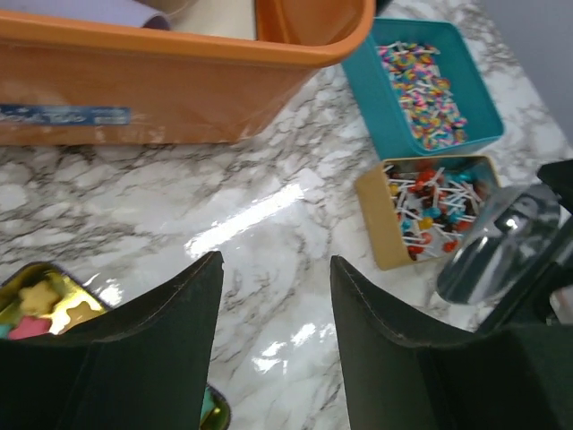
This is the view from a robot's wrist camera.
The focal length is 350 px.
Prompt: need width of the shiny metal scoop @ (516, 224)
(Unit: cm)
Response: To fit around the shiny metal scoop @ (516, 224), the fingers should spread 5.0 cm.

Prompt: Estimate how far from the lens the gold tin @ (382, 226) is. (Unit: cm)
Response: Relative to the camera, the gold tin @ (382, 226) sits at a depth of 37.5 cm.

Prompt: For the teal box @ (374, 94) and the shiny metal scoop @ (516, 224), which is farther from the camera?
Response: Between the teal box @ (374, 94) and the shiny metal scoop @ (516, 224), the more distant from the lens is the teal box.

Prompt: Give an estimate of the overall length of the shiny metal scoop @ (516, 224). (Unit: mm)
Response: The object referred to as the shiny metal scoop @ (516, 224) is roughly 109 mm long.

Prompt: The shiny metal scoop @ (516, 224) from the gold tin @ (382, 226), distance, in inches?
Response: In the real scene, the shiny metal scoop @ (516, 224) and the gold tin @ (382, 226) are separated by 5.3 in, point to point.

